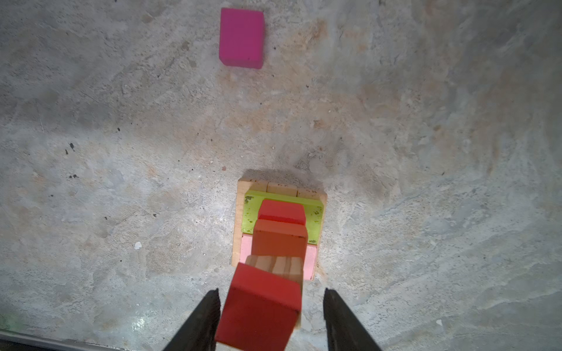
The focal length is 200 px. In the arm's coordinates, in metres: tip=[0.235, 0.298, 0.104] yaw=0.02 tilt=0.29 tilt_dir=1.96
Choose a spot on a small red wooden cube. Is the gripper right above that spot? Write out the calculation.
Small red wooden cube: pixel (261, 310)
Spot straight below the gripper: (268, 302)
Offset right in the picture: about -0.002 m
Offset up in the picture: about 0.007 m, ignoring height (the point only appears below the landing spot because of the viewpoint)
Picture right, in the arm's axes = (cos(yaw), sin(yaw)) = (cos(0.02), sin(0.02)) = (1.000, 0.020)
Picture up, in the arm's axes = (-sin(yaw), cos(yaw)) = (-0.020, 1.000)
Move = offset right * picture right + offset up * picture up = -0.002 * (1.000, 0.020) + 0.007 * (-0.020, 1.000) = (-0.002, 0.007) m
Target = tip + move = (0.235, 0.298) + (-0.002, 0.007) = (0.233, 0.305) m
Length of the move = sqrt((-0.002)^2 + 0.007^2) = 0.007 m
Lined up (within 0.02 m)? 0.007 < 0.02, so yes
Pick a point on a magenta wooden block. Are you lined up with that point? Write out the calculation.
Magenta wooden block: pixel (242, 38)
Spot straight below the gripper: (268, 302)
Offset right in the picture: about -0.026 m
Offset up in the picture: about 0.139 m
Picture right, in the arm's axes = (cos(yaw), sin(yaw)) = (cos(0.02), sin(0.02)) = (1.000, 0.020)
Picture up, in the arm's axes = (-sin(yaw), cos(yaw)) = (-0.020, 1.000)
Move = offset right * picture right + offset up * picture up = -0.026 * (1.000, 0.020) + 0.139 * (-0.020, 1.000) = (-0.029, 0.138) m
Target = tip + move = (0.235, 0.298) + (-0.029, 0.138) = (0.206, 0.436) m
Length of the move = sqrt((-0.029)^2 + 0.138^2) = 0.141 m
Lined up (within 0.02 m)? 0.141 >= 0.02, so no
